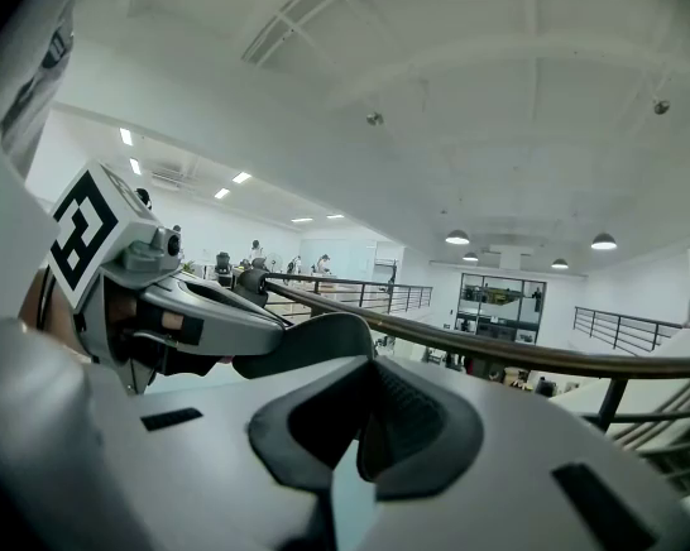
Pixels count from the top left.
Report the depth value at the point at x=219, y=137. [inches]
About 62.6 in

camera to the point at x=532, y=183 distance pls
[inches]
About 89.0 in

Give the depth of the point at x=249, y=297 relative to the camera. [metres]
About 1.363 m

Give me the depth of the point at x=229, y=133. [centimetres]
About 163.6 cm

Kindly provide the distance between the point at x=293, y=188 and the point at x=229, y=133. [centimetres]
About 106.0 cm

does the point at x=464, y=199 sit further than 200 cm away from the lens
Yep

